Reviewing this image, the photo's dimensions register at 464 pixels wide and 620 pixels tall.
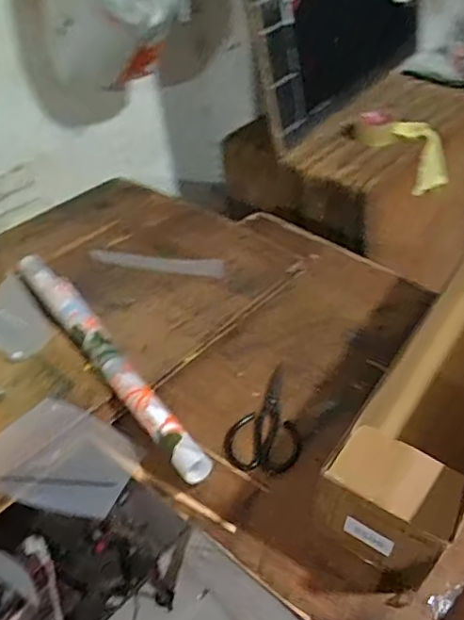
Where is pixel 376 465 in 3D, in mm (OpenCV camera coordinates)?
(156, 167, 572)

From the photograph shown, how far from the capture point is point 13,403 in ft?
2.769

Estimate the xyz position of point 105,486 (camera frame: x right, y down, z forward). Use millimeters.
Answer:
(-173, 244, 753)

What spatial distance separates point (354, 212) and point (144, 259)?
1.671 feet

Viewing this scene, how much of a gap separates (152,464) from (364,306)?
0.463 metres

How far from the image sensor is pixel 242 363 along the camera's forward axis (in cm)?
90.6

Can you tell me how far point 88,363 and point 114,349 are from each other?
0.161ft

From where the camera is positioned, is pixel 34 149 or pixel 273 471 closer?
pixel 273 471

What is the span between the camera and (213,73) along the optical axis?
59.02 inches

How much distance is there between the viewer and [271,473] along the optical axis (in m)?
0.752

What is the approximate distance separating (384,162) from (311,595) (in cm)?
98.5

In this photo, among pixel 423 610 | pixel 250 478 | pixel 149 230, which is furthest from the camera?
pixel 149 230

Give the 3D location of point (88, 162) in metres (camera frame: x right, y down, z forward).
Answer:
(-0.345, -0.349, 1.433)

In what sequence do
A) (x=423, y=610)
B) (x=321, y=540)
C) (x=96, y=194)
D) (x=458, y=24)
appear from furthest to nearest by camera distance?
(x=458, y=24)
(x=96, y=194)
(x=321, y=540)
(x=423, y=610)

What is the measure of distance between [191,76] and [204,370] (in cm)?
94.3

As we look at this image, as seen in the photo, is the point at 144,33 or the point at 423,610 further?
the point at 144,33

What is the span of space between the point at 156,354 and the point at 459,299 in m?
0.551

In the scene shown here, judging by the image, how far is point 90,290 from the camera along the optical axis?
103.3 cm

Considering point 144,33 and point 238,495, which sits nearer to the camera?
point 238,495

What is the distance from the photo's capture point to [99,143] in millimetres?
1441

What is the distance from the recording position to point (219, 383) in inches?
34.66

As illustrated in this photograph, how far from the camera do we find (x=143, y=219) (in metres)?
1.286

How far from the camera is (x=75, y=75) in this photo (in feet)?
4.130
